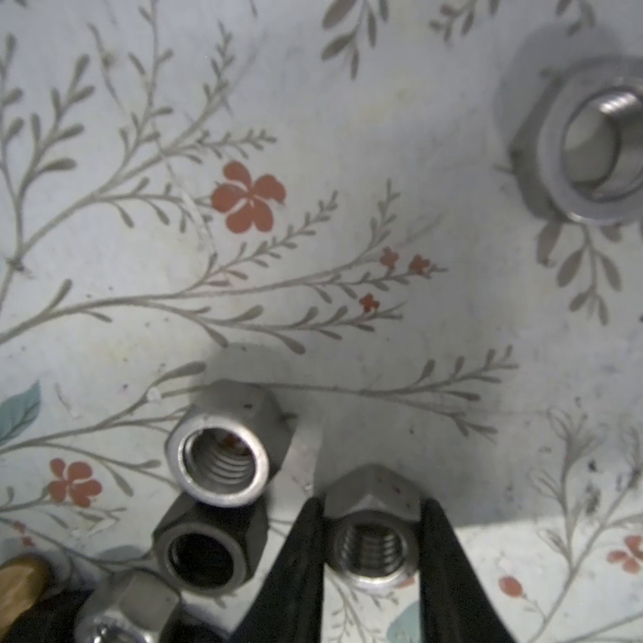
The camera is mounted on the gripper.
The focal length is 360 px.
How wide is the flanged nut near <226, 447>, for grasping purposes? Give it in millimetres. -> It measures about 23 mm.
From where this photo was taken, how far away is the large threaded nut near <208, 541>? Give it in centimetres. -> Close to 9.1 cm.
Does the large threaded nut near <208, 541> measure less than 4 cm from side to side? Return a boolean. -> true
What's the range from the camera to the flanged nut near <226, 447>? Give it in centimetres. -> Somewhere near 8.9 cm.
